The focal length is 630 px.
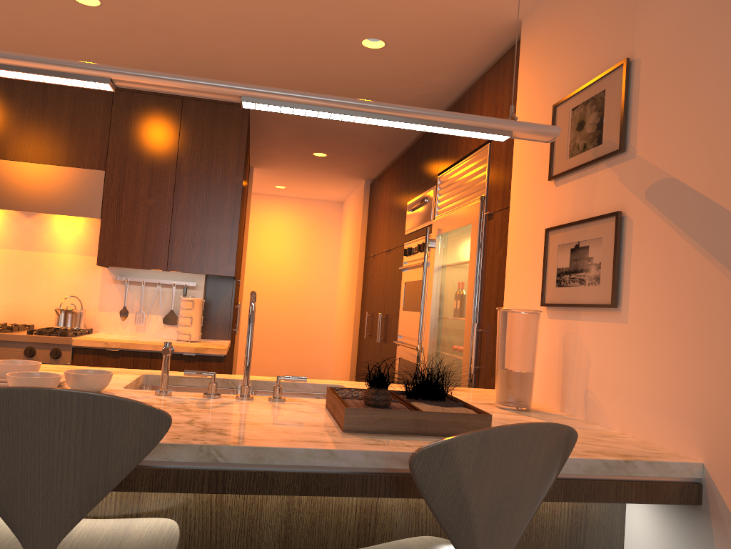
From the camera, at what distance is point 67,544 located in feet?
4.50

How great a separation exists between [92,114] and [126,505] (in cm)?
327

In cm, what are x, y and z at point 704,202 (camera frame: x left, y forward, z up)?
(-86, 161, 18)

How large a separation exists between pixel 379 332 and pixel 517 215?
2837mm

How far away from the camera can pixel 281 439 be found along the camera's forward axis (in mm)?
1437

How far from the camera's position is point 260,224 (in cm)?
812

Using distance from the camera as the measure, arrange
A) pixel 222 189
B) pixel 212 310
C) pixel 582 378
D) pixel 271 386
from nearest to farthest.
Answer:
pixel 582 378
pixel 271 386
pixel 222 189
pixel 212 310

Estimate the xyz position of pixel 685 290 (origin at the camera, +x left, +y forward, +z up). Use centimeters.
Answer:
(-84, 165, -4)

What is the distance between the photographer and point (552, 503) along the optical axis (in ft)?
5.85

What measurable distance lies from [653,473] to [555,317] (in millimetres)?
891

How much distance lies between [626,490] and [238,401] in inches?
43.2

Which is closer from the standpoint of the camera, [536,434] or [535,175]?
[536,434]

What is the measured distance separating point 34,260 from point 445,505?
4.09m

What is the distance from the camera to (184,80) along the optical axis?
6.18 feet

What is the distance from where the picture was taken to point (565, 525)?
1.79 metres

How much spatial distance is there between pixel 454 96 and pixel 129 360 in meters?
2.57

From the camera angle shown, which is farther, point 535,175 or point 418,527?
point 535,175

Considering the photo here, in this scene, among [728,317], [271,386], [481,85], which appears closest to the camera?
[728,317]

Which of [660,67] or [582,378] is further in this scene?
[582,378]

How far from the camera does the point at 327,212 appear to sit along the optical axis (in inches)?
326

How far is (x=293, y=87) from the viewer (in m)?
4.03

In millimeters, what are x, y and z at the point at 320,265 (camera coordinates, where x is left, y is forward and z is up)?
(581, 8237, 116)

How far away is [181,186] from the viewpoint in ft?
13.9
